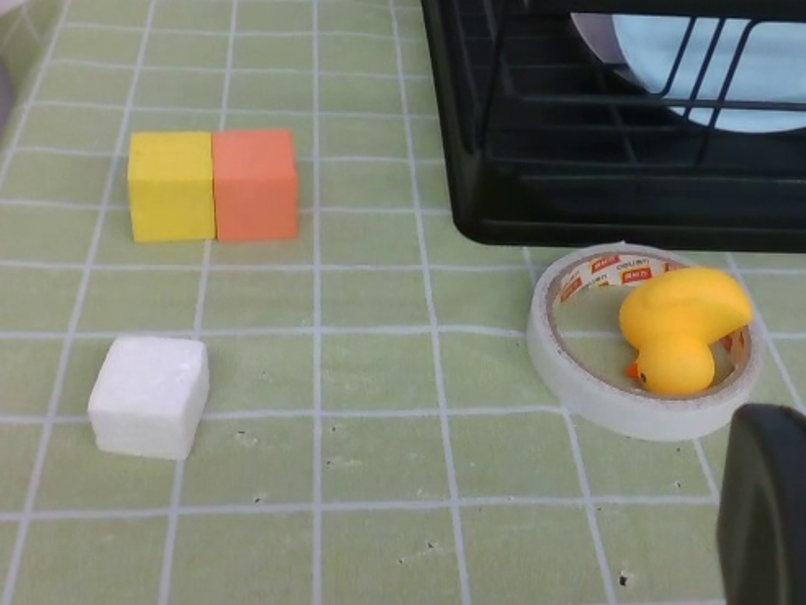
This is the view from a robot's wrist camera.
To keep a tool well away from the cube at x=147, y=401, on which side of the tape roll should it wait, left or right in the image? Right
After spinning the image a half circle, would the tape roll lie left or right of centre? Left
If this photo were rotated 180 degrees, which side would the cube at x=147, y=401 be on, left or right? Right
